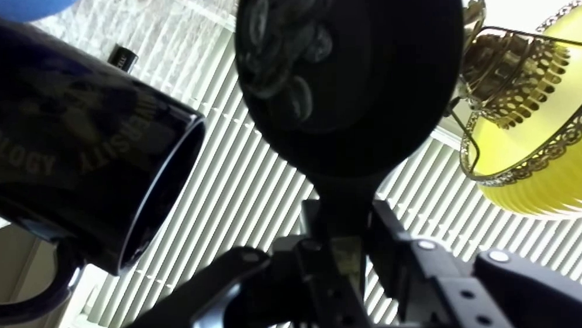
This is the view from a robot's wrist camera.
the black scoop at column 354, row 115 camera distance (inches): 6.1
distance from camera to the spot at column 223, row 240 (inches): 28.0
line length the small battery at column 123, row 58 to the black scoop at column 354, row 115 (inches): 8.1
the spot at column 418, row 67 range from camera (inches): 5.6
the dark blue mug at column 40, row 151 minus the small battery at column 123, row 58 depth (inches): -5.9
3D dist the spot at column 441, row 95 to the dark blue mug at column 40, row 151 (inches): 5.4
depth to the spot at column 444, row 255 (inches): 4.9
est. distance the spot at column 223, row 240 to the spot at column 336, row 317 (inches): 25.3
